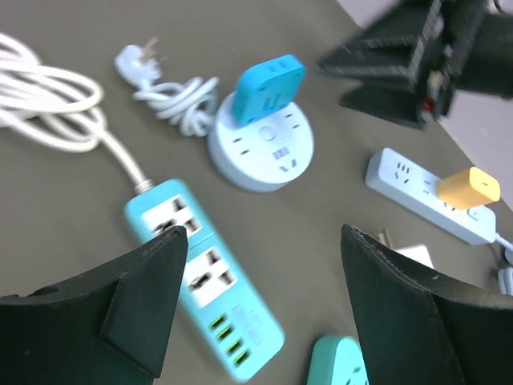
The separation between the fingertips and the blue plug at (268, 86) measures 143 millimetres.
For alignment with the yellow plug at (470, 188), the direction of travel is right.
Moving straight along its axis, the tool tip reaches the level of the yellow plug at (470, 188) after 131 millimetres.
